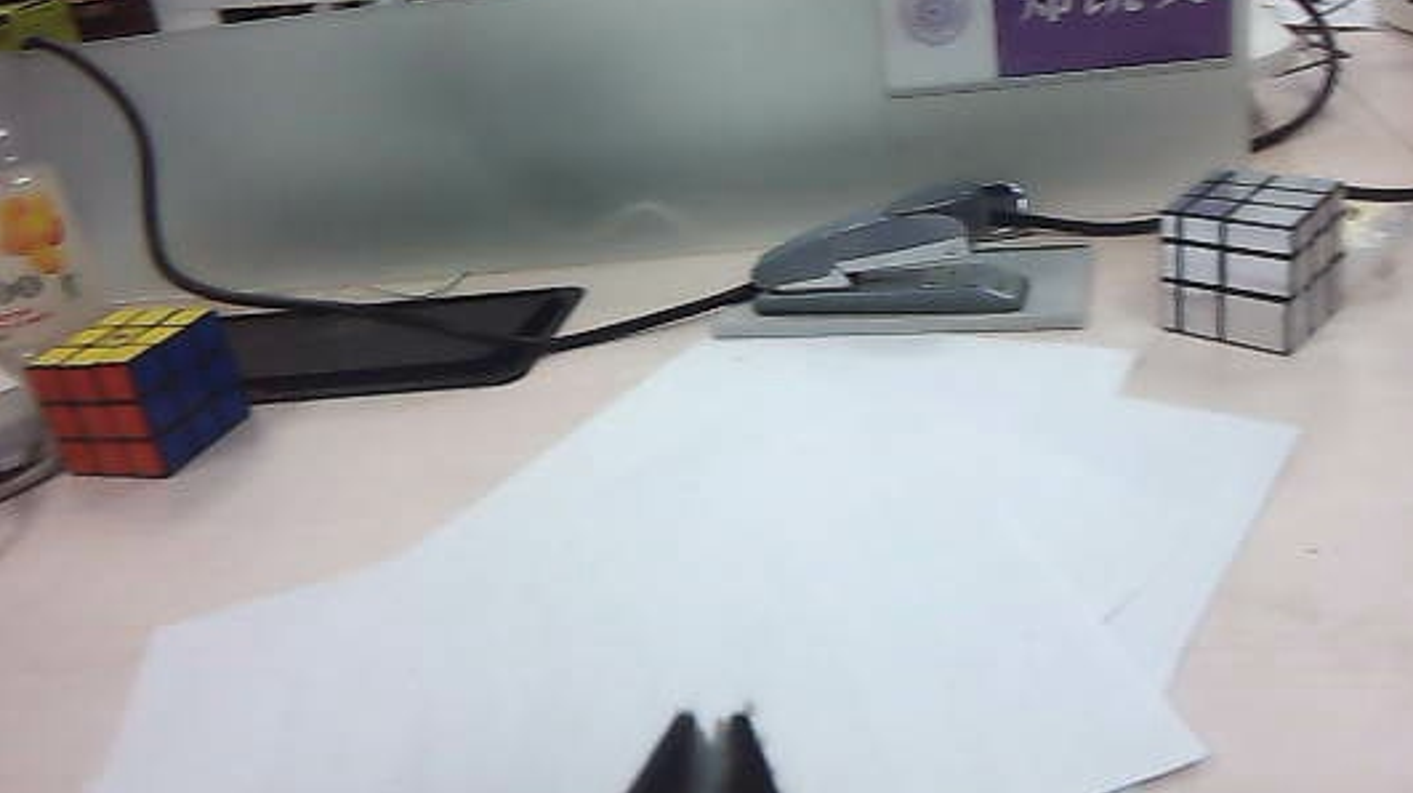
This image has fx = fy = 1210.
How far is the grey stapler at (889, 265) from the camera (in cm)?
58.8
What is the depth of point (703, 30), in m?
0.656
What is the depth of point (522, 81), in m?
0.684
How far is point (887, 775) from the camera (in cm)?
32.3
